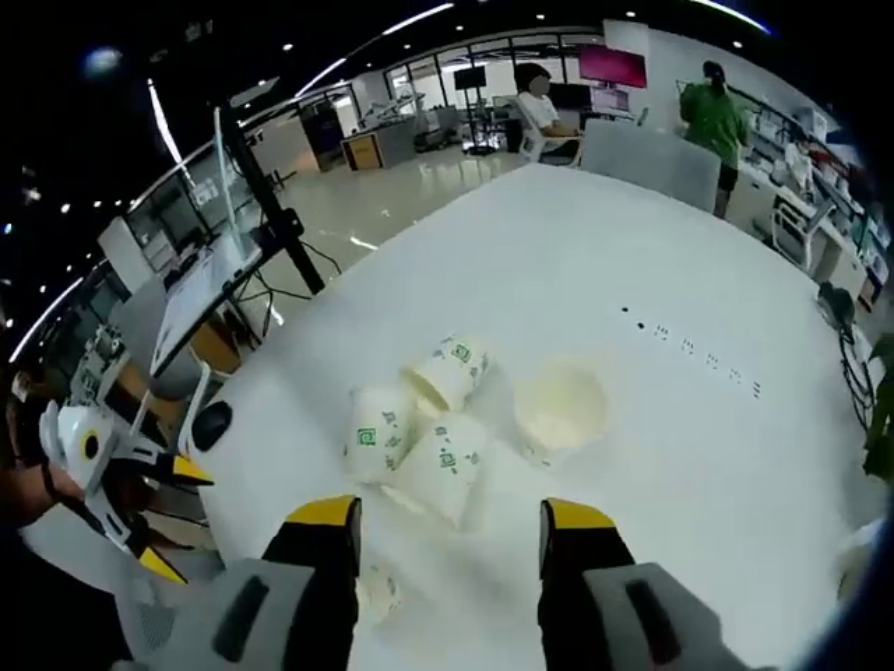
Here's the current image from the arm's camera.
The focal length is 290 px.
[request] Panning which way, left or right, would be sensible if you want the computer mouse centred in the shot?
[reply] left
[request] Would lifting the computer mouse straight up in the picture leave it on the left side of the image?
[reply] yes
